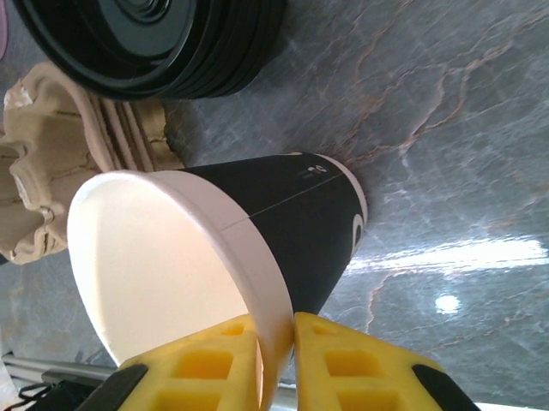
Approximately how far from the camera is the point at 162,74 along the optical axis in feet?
0.40

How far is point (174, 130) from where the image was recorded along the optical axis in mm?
233

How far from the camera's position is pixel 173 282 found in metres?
0.14

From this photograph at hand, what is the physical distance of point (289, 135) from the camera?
0.615ft

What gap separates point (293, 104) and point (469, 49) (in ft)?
0.28

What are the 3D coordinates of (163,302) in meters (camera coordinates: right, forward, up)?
(-0.047, 0.136, -0.041)

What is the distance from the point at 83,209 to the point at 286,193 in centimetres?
6.5

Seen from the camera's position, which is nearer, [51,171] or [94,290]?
[94,290]

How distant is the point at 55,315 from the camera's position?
0.45 metres

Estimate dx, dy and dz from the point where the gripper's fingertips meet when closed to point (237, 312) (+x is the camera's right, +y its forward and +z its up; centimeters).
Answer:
(-1.7, 4.7, -1.1)

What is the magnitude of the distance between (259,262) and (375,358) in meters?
0.03

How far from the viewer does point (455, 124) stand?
14.4 cm

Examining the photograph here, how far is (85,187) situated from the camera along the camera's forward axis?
9.9 centimetres

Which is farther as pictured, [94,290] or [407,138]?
[407,138]

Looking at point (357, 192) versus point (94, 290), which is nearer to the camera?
point (94, 290)

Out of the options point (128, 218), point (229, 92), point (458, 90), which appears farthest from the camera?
point (229, 92)

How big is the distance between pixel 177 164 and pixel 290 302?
0.549 feet

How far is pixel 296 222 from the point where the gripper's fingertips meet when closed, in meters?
0.03

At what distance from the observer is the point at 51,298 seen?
17.42 inches

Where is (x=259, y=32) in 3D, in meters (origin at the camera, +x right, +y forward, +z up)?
(-0.008, 0.142, 0.073)

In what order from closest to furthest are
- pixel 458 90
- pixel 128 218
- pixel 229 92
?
pixel 128 218 < pixel 458 90 < pixel 229 92

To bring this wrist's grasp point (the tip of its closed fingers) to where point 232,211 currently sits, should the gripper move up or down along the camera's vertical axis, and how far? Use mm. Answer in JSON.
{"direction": "up", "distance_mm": 33}

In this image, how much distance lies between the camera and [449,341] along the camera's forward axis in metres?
0.17

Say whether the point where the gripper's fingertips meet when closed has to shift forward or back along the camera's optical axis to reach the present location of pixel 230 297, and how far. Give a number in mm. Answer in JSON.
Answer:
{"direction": "forward", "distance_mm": 47}

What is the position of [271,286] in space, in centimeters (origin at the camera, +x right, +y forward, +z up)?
(-0.2, 8.5, -2.1)

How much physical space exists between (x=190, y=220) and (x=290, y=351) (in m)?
0.05

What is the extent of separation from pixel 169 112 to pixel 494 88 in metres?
0.19
